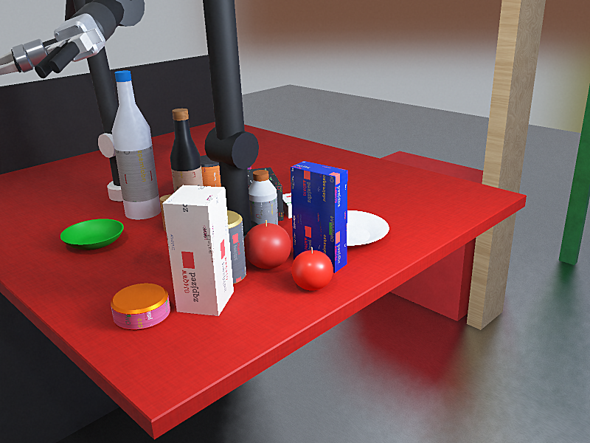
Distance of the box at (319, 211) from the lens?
Around 96.5 centimetres.
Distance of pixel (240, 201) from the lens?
Around 104.6 centimetres.
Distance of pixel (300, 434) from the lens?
Around 187.9 centimetres.
